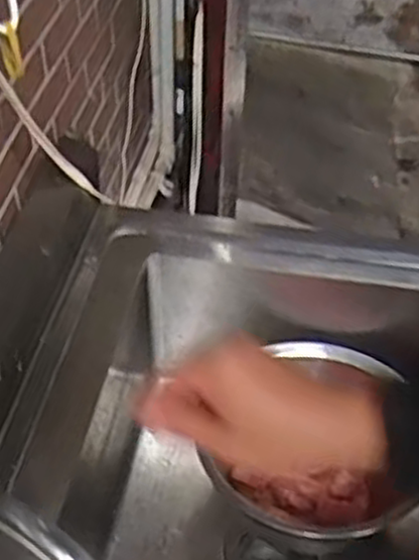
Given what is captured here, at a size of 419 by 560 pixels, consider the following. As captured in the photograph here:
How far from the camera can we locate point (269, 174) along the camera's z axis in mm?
2076

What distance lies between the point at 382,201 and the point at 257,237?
1.311 metres

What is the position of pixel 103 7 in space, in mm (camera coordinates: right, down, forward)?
(-154, -386, 1124)

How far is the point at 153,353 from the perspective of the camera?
41.95 inches

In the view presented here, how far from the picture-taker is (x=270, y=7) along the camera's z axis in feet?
8.392

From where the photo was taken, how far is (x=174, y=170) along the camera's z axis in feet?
4.891

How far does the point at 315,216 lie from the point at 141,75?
2.675 feet

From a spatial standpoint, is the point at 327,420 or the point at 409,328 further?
the point at 409,328

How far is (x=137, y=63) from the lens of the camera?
4.436 feet

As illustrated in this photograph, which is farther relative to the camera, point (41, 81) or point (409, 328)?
point (409, 328)

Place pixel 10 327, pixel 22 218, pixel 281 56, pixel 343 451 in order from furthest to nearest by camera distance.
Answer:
pixel 281 56
pixel 22 218
pixel 10 327
pixel 343 451

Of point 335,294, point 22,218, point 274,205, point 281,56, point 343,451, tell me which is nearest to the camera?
point 343,451

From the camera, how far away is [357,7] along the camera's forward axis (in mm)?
2504

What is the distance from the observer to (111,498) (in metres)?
0.948

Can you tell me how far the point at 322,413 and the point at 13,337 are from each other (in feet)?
1.331

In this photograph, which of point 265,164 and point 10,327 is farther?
point 265,164

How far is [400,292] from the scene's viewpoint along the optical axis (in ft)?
3.089

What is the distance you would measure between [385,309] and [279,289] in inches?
5.28

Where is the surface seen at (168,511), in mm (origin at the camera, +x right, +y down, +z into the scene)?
(-52, 296, 944)

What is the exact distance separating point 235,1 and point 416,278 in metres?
0.393

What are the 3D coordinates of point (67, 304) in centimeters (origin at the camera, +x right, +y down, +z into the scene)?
(-16.7, 2.8, 88.2)

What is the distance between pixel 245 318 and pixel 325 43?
5.878ft

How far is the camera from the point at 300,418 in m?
0.456
